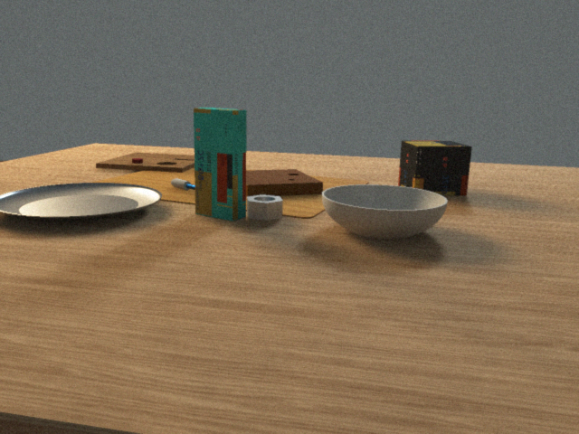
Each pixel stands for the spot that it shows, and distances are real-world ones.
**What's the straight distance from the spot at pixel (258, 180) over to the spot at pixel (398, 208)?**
21.2 cm.

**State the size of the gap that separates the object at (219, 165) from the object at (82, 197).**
4.2 cm.

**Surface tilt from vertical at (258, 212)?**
0 deg.

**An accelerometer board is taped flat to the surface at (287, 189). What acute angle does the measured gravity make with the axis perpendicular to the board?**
90 deg.

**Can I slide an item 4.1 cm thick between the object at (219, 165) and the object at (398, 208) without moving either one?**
Yes.

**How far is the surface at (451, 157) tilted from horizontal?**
90 deg.

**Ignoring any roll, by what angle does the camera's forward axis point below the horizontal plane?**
14 deg.

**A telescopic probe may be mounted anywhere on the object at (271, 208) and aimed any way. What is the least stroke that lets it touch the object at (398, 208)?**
4.7 cm.

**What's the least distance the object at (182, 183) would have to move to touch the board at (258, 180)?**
5.4 cm.

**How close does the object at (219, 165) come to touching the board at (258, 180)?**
8.0 cm.

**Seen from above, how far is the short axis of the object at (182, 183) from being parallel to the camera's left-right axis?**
46 deg.

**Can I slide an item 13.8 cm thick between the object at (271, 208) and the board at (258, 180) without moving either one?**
No.

